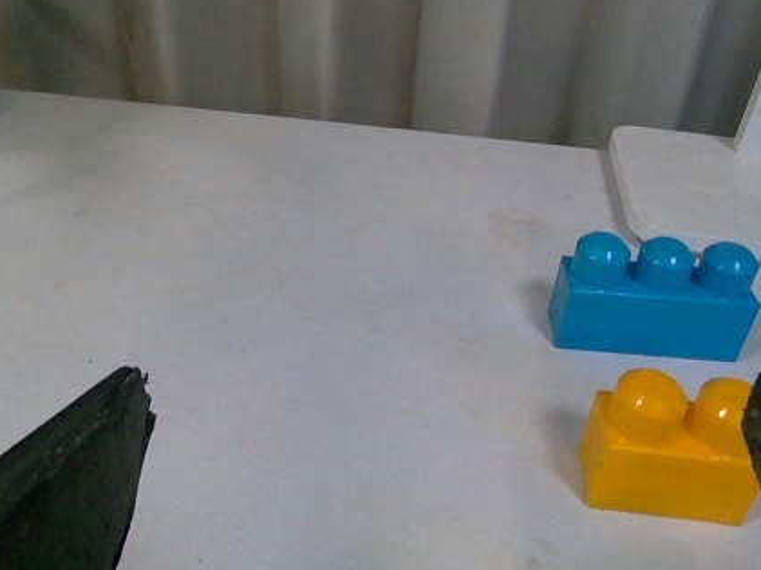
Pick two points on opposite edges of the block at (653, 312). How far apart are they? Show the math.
Physical span ≈ 6.2 cm
Endpoints: (650, 355), (660, 238)
Span in the image = √((660 − 650)² + (355 − 238)²) = 117 px
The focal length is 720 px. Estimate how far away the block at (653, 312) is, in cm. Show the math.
Distance = focal length × physical span / span in the image = 720 × 6.2 / 117 = 38.2 cm
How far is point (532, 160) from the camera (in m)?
0.567
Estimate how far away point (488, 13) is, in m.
0.585
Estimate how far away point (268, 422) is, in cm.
32.6
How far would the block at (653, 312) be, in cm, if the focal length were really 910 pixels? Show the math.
Distance = focal length × physical span / span in the image = 910 × 6.2 / 117 = 48.2 cm
